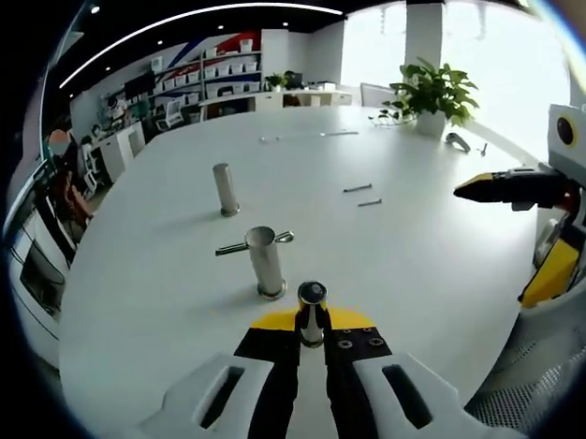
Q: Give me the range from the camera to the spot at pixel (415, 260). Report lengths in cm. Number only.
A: 17.9
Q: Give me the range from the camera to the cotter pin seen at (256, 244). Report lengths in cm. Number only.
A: 11.9
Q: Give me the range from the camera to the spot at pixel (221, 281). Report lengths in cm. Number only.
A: 17.2
